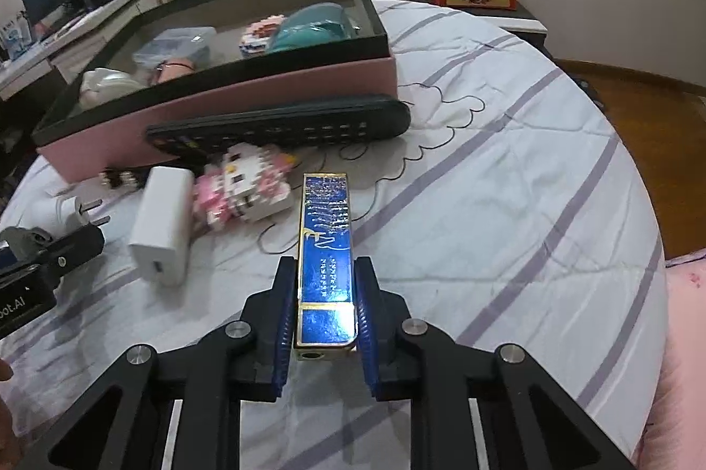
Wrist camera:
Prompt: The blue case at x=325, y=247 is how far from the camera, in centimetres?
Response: The blue case at x=325, y=247 appears at a camera distance of 11.3 cm.

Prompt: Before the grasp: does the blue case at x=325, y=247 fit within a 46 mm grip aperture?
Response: yes

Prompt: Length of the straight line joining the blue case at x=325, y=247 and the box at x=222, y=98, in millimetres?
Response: From the blue case at x=325, y=247 to the box at x=222, y=98 it is 109 mm.

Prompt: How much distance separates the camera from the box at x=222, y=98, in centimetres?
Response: The box at x=222, y=98 is at a depth of 17.3 cm.

